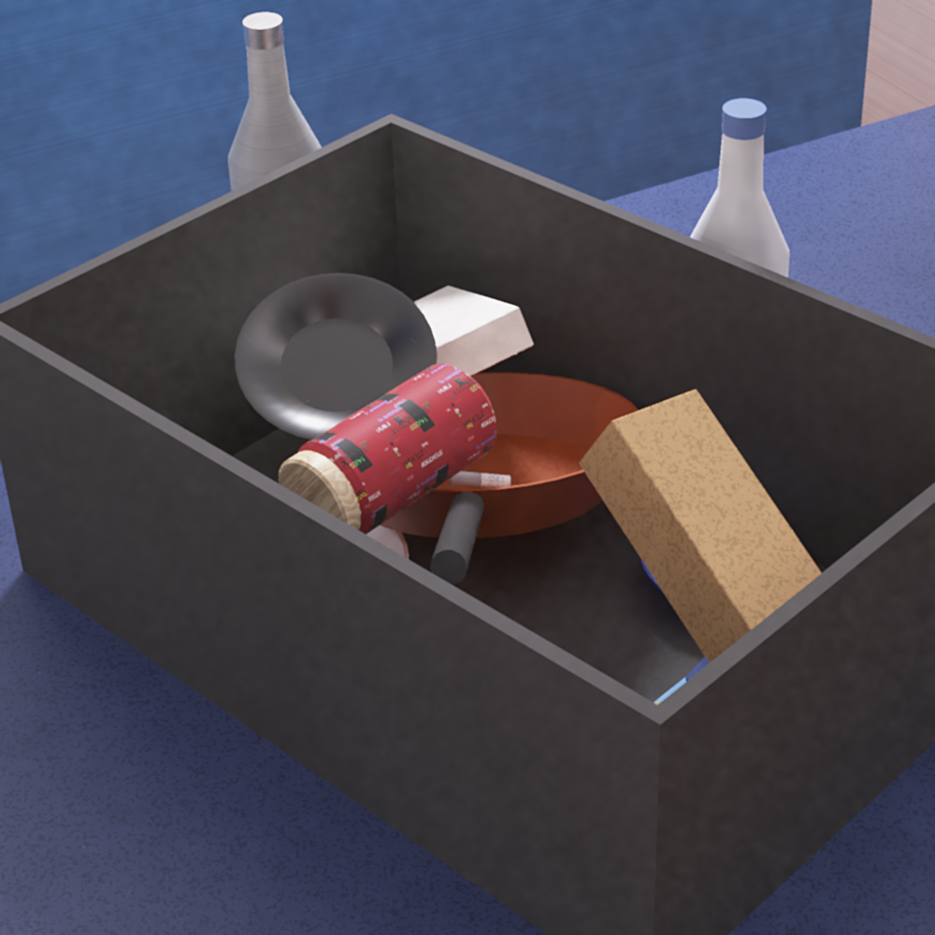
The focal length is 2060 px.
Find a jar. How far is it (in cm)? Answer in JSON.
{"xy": [395, 448], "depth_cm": 131.8}
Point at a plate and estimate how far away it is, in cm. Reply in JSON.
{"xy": [329, 350], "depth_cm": 145.6}
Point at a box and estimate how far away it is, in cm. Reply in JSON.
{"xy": [698, 519], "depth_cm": 125.3}
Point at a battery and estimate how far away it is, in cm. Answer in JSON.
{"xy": [480, 480], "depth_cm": 146.8}
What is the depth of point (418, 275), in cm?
167.6
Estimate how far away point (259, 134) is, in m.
1.609
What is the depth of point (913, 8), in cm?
309.3
